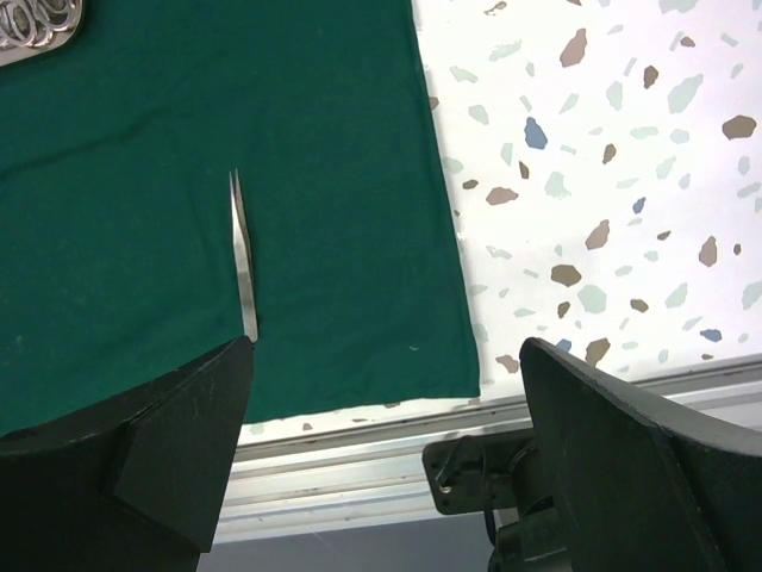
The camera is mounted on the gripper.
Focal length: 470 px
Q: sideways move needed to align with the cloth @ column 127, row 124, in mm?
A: Left 182 mm.
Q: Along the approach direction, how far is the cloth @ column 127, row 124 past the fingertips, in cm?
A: Around 21.5 cm.
